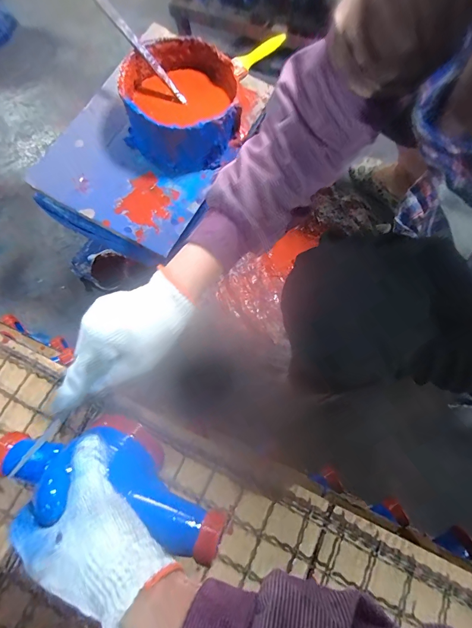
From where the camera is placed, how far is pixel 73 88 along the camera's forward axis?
926 mm

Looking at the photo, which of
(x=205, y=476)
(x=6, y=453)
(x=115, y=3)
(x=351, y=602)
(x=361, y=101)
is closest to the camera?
(x=351, y=602)

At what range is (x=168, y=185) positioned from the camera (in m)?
0.54

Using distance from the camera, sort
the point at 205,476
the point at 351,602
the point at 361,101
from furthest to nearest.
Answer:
the point at 205,476
the point at 361,101
the point at 351,602

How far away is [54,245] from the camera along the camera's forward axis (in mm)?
802

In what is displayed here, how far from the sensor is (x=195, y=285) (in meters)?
0.32

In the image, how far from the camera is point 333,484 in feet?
1.59

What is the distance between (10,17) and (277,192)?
49.70 inches

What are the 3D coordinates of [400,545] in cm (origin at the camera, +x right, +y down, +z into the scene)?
(16.5, 23.2, 33.3)

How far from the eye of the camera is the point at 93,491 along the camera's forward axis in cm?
23.9

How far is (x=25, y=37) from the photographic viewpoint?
1.03 m

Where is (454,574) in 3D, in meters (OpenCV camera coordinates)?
(0.211, 0.252, 0.322)

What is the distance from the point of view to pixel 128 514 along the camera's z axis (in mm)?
243

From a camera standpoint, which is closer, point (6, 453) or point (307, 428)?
point (6, 453)

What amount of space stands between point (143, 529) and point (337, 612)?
0.448ft

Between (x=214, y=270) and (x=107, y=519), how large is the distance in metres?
0.22

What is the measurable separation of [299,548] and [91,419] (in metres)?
0.26

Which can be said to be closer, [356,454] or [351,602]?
[351,602]

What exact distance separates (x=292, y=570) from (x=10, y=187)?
1.00m

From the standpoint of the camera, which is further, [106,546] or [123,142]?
[123,142]

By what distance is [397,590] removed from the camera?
1.036 feet

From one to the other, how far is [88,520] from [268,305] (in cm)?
52.7

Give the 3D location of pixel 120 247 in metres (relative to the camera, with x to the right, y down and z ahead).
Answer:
(-0.190, -0.109, 0.547)
